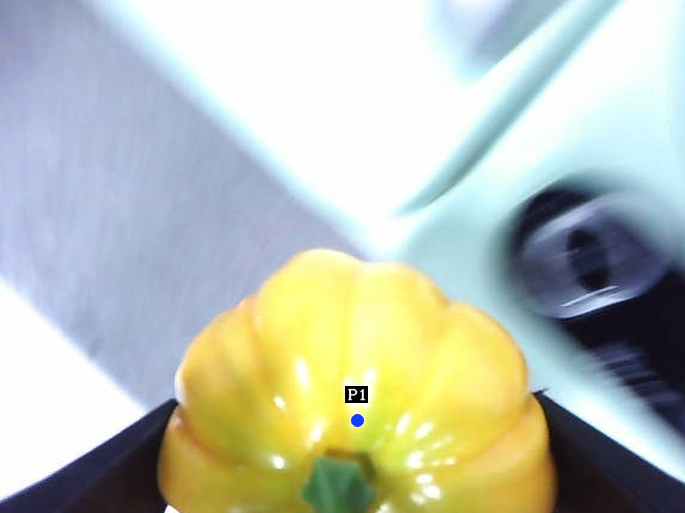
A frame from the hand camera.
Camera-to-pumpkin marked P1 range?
Approximately 0.093 m.
